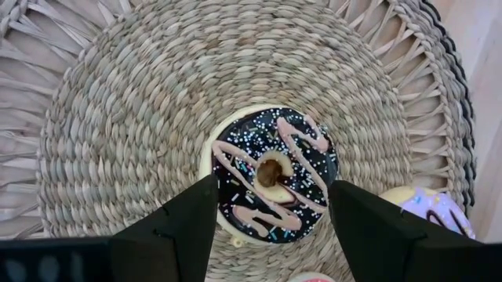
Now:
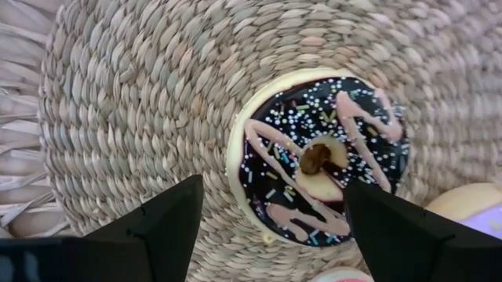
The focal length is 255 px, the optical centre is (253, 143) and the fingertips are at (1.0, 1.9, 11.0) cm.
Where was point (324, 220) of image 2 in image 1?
[279, 217]
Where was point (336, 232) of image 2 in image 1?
[290, 227]
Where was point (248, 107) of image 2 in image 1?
[214, 133]
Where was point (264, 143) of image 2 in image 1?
[227, 157]
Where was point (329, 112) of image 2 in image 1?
[273, 132]
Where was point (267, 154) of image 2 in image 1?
[230, 165]
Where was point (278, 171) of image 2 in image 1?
[239, 179]
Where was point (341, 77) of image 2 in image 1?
[279, 107]
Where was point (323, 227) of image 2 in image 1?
[279, 223]
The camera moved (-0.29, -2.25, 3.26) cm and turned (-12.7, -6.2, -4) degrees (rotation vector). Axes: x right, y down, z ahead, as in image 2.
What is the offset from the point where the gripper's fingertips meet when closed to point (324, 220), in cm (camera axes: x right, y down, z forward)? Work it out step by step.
Same point in image 1: (279, 217)
Lens distortion: small
With the camera's turn undone = (279, 217) rotated by (12.7, 6.2, 4) degrees = (303, 162)
Parallax in y = 162 - 220 = -58 px
Pixels from centre = 162 - 143 = 19 px
Depth = (focal length * move down - pixels from centre * move ahead) / parallax = (255 * (-2.25) - 19 * 3.26) / (-58) = (-573.75 - 61.94) / (-58) = -635.69 / (-58) = 11.0 cm
Right of the camera = (x - centre x) * depth / focal length = (324 - 253) * 11.0 / 255 = 3.1 cm
Down from the camera = (y - centre y) * depth / focal length = (220 - 143) * 11.0 / 255 = 3.3 cm
From the fingertips = (right, down, depth) - fingertips = (3.1, 3.3, 11.0) - (1.0, 1.9, 11.0) = (2.1, 1.4, 0.0) cm
Between the fingers? maybe
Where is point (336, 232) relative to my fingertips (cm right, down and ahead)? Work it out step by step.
Same point in image 1: (290, 227)
Lens distortion: small
With the camera's turn undone = (290, 227) rotated by (12.7, 6.2, 4) degrees = (312, 172)
Parallax in y = 172 - 232 = -60 px
Pixels from centre = 172 - 143 = 29 px
Depth = (focal length * move down - pixels from centre * move ahead) / parallax = (255 * (-2.25) - 29 * 3.26) / (-60) = (-573.75 - 94.54) / (-60) = -668.29 / (-60) = 11.1 cm
Right of the camera = (x - centre x) * depth / focal length = (336 - 253) * 11.1 / 255 = 3.6 cm
Down from the camera = (y - centre y) * depth / focal length = (232 - 143) * 11.1 / 255 = 3.9 cm
From the fingertips = (right, down, depth) - fingertips = (3.6, 3.9, 11.1) - (1.0, 1.9, 11.0) = (2.6, 2.0, 0.1) cm
Between the fingers? no
